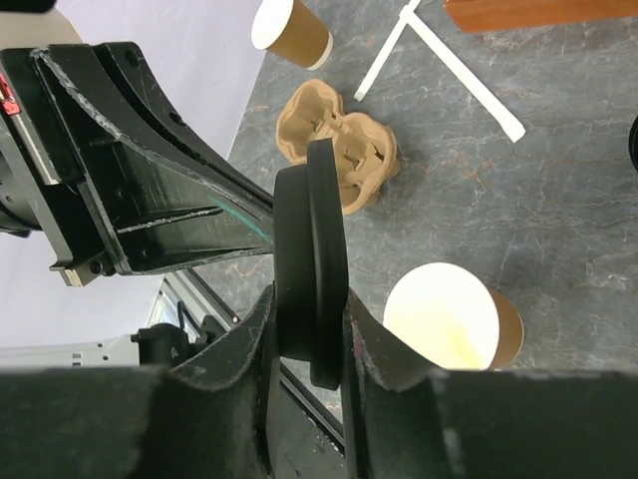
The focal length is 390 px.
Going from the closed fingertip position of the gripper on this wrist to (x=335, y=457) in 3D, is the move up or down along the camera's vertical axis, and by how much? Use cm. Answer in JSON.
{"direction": "down", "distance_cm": 21.8}

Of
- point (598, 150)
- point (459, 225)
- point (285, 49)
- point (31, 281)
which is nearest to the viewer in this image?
point (598, 150)

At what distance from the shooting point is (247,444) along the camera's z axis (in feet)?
0.23

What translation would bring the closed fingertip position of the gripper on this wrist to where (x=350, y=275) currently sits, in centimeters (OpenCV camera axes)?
(4.1, 2.1, 31.3)

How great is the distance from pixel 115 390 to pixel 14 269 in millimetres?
791

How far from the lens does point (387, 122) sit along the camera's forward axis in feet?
1.53

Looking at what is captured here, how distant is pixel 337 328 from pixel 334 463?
1.228ft

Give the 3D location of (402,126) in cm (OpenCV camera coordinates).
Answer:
(9.8, -13.2, 44.9)

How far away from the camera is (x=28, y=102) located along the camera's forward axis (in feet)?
0.48

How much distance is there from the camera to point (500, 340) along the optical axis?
0.25 m

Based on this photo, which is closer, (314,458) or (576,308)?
(576,308)

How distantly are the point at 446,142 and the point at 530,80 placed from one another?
3.60 inches

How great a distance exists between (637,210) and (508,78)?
0.17 meters

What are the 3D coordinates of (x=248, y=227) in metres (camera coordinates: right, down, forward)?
(-0.031, -0.006, 0.174)

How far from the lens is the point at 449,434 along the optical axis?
40 mm

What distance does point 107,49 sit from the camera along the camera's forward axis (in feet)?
0.55

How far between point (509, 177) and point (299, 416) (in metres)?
0.36

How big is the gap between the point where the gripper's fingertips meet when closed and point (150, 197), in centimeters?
9.1

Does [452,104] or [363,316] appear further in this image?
[452,104]

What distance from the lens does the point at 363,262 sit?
0.45 m

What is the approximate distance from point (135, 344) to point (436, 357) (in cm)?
37.5

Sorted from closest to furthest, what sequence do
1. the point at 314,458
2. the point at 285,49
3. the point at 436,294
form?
the point at 436,294, the point at 314,458, the point at 285,49

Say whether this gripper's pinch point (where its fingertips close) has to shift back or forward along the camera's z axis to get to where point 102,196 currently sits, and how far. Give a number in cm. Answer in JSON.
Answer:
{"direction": "forward", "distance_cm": 1.9}

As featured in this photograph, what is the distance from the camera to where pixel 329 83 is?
559 mm

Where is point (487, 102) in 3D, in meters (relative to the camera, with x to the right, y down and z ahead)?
(0.166, -0.134, 0.377)

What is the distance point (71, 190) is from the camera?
171mm

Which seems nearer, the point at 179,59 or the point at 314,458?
the point at 314,458
